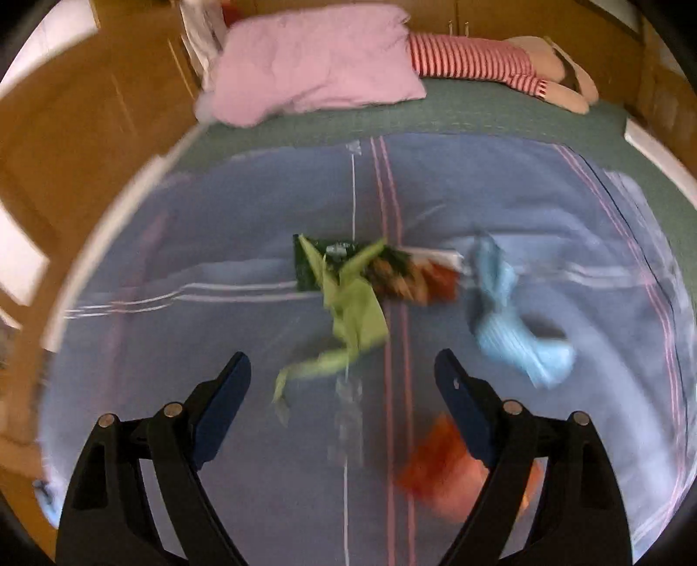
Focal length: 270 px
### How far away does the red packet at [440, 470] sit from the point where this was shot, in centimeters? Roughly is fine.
Roughly 13 cm.

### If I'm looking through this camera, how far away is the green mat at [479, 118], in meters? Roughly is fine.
Depth: 0.40 m.

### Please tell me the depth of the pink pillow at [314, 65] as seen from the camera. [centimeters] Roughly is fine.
Close to 45 cm.

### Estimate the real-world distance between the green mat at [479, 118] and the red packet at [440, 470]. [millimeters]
Straight line: 545 mm.

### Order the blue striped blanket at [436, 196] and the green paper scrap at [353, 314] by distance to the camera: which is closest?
Should be the green paper scrap.

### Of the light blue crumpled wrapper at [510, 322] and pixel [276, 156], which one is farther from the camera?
Farther: pixel [276, 156]

